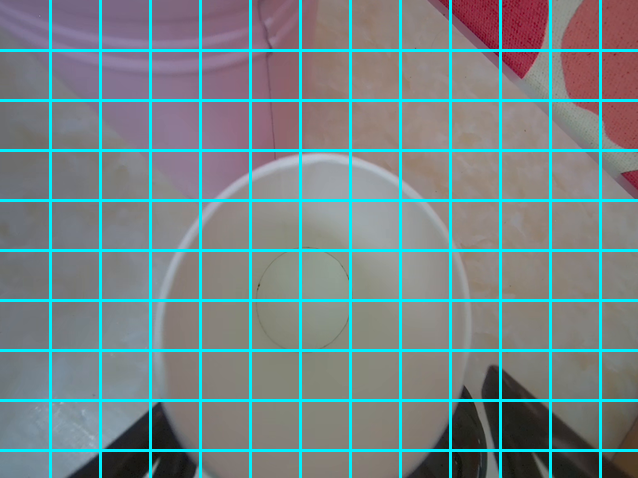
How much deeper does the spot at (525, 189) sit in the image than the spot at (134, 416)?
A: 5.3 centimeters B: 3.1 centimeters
A

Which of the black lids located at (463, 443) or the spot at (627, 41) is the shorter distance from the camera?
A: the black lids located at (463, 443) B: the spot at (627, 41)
A

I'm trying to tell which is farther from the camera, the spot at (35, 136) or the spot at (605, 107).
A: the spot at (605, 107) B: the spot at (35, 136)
A

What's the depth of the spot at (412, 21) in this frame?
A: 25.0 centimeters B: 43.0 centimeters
A

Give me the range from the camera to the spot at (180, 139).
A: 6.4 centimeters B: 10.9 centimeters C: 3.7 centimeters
B

